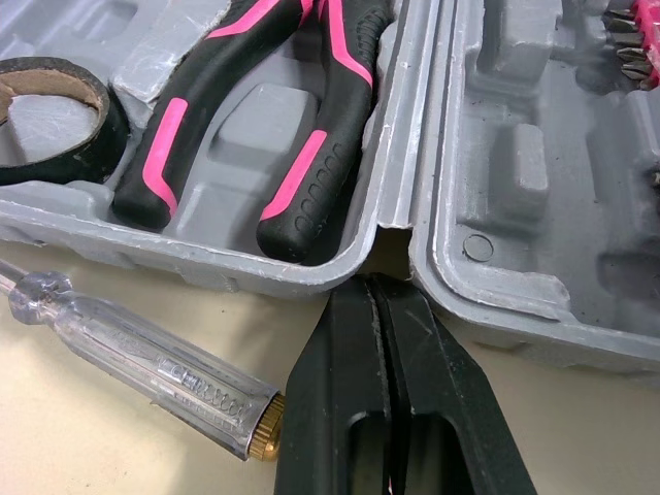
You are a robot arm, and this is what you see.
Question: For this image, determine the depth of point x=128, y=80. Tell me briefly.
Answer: Close to 10.5 cm.

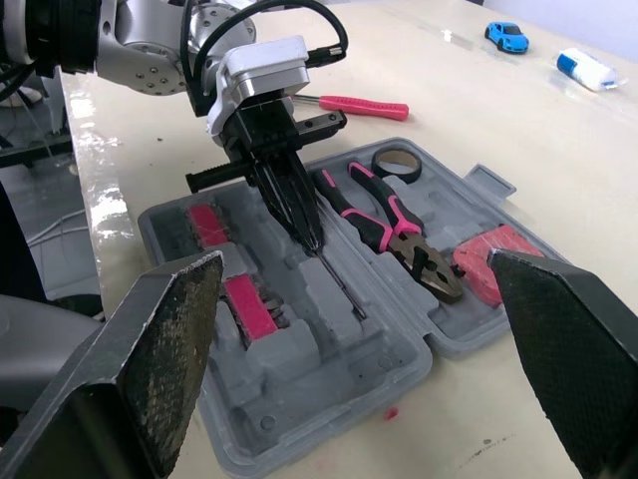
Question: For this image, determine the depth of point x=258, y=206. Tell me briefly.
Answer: Close to 30.0 cm.

